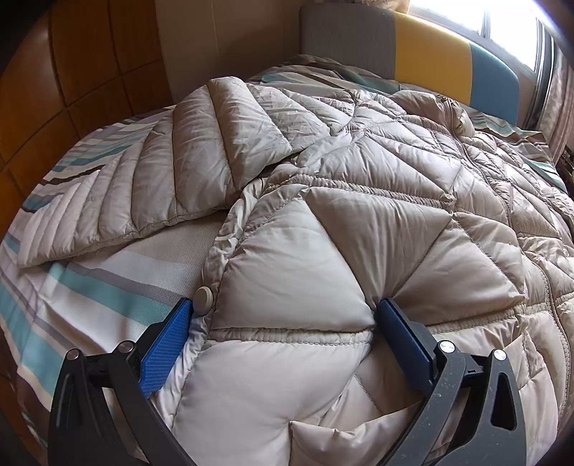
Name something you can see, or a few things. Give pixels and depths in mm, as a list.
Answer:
- snap button [203,296]: 96 mm

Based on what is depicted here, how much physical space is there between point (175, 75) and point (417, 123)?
1588mm

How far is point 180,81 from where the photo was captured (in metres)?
1.10

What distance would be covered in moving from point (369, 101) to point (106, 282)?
0.34 meters

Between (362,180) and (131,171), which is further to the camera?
(131,171)

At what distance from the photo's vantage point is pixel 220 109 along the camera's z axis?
15.6cm

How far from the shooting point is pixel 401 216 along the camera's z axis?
0.10m

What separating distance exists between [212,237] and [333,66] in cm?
80.9

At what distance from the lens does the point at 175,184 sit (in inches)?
5.73

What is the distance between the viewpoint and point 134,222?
0.467 feet

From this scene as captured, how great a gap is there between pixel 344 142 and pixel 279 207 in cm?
8.7

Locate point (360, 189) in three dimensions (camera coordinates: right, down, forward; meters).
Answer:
(0.040, -0.028, 0.117)

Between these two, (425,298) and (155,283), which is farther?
(155,283)

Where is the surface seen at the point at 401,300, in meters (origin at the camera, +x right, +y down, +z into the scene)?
(0.056, 0.031, 0.097)

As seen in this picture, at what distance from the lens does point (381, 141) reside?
0.16m

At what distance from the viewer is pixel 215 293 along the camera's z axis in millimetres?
96

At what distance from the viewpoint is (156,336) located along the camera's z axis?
7.0cm

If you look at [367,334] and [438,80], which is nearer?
[367,334]
